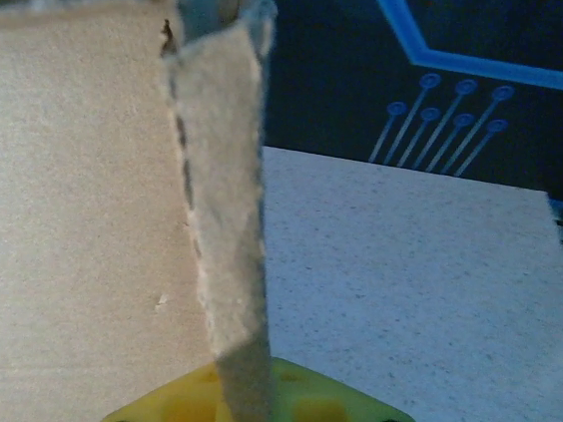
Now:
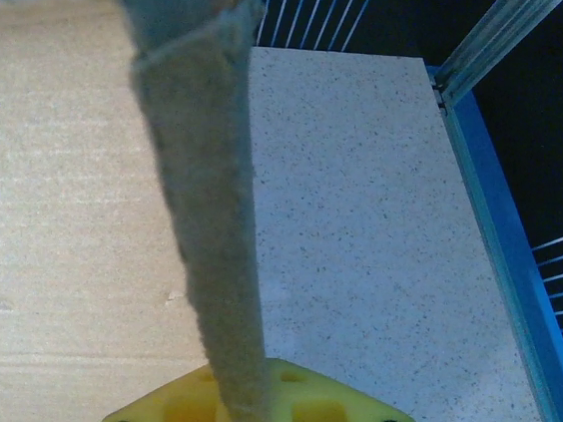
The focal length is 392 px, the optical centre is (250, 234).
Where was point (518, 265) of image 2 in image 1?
out of view
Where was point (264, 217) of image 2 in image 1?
[354, 334]
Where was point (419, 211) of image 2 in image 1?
[531, 358]
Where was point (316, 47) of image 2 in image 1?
[430, 170]
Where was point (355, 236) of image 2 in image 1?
[452, 374]
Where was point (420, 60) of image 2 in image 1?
[543, 193]
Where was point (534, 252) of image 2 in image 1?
out of view
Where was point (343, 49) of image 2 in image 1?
[458, 174]
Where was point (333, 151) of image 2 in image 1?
[437, 276]
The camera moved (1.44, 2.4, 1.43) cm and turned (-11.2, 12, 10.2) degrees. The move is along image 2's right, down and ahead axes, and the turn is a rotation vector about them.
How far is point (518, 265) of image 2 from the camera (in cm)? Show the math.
Match in image 1: out of view, so can't triangulate
Depth: about 43.9 cm
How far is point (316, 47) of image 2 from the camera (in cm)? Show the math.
Match in image 1: (430, 170)
Lens distortion: small
With the camera's turn undone = (430, 170) rotated by (11.2, -12, -10.2) degrees = (325, 71)
Disparity in y = 71 - 47 = 24 px
Pixels from centre = 71 - 234 = -163 px
Depth = (focal length * move down - pixels from centre * move ahead) / disparity = (392 * 2.4 - (-163) * 1.43) / 24 = (940.8 - (-233.09)) / 24 = 1173.89 / 24 = 48.9 cm
